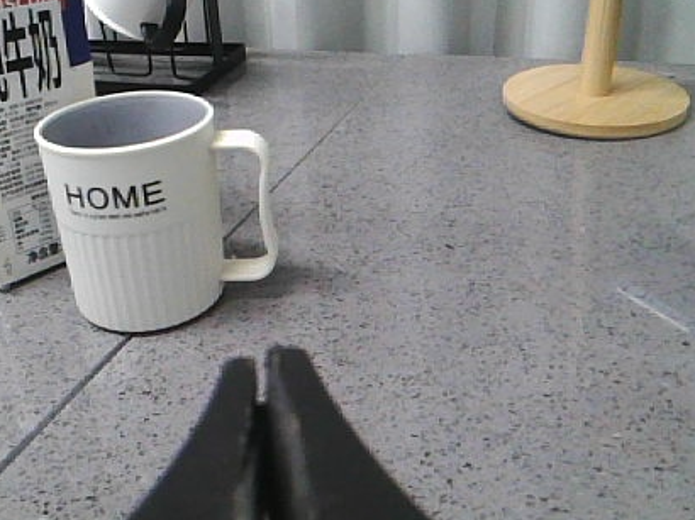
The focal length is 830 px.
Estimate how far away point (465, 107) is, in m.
0.641
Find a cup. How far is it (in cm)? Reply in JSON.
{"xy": [131, 163], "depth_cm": 35.7}
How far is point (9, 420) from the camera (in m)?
0.349
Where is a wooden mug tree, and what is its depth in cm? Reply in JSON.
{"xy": [594, 99], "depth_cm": 60.2}
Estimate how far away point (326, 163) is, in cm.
56.6
